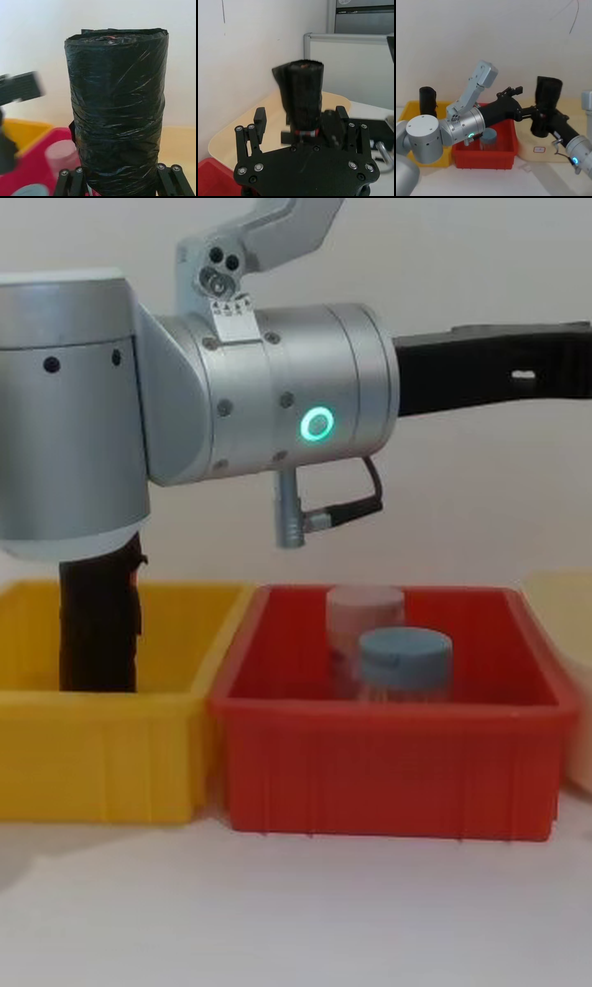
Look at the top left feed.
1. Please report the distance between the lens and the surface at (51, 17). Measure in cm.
43.3
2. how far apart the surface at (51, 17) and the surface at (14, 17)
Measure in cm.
9.8
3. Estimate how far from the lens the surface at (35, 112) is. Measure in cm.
56.7
